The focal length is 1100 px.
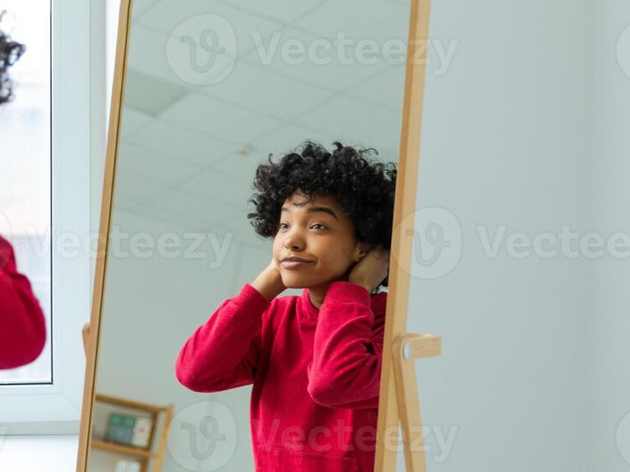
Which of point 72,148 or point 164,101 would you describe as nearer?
point 164,101

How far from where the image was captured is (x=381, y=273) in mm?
1404

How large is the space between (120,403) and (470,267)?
77 centimetres

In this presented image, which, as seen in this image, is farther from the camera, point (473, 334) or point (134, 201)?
point (473, 334)

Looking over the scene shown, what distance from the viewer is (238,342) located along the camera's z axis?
1433mm

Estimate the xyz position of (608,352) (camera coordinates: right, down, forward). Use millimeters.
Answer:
(523, 208, 1982)

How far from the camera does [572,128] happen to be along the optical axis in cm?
203

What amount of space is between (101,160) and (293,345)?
845 mm

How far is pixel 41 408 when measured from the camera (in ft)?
6.95

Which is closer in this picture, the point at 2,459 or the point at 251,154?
the point at 251,154

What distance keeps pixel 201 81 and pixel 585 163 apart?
86cm

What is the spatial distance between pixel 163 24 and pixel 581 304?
966 millimetres

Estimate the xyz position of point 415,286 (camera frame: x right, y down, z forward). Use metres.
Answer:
(0.18, 0.09, 2.00)

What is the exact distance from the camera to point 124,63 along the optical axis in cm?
153

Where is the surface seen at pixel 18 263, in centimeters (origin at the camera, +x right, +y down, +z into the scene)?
(-59, 5, 214)

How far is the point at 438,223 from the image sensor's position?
6.60ft

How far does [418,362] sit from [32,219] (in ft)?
2.63

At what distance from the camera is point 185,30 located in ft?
4.95

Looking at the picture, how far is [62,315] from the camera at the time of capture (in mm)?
2117

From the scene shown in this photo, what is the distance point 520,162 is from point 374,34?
70cm

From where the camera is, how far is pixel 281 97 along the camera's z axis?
4.69ft
